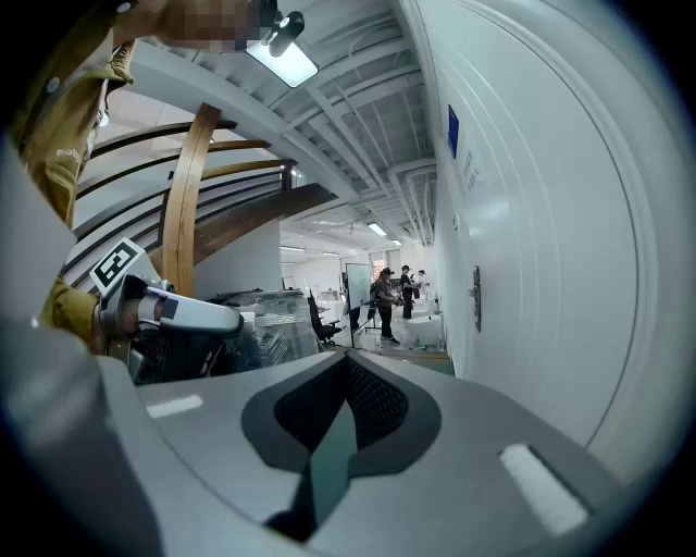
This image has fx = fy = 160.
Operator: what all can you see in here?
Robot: a white door, wooden beams, a railing, an office chair, a whiteboard, some people, ceiling lights, a black and white marker and a gripper.
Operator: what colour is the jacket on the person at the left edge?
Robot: mustard yellow
Operator: Distance from camera: which is greater, point (374, 173) or point (263, 337)? Tell me briefly.
Robot: I'd go with point (374, 173).
Operator: Give me the range from the camera to point (352, 305). Tell me briefly.
Robot: The camera is 3.14 metres from point (352, 305).
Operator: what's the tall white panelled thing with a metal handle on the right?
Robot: a door
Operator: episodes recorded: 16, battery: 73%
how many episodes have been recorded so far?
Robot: 16 episodes
Operator: Who's farther from the camera here, point (285, 138) or point (206, 332)? Tell me briefly.
Robot: Point (285, 138) lies farther out.
Operator: whats closer to the camera the lock plate @ (475, 296) or point (433, 322)
Tell me briefly.
Robot: Going with the lock plate @ (475, 296).
